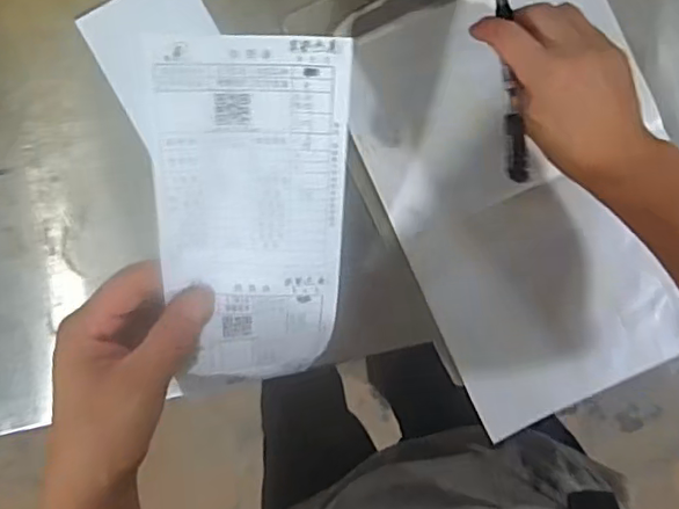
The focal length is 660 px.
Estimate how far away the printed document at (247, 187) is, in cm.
34.1
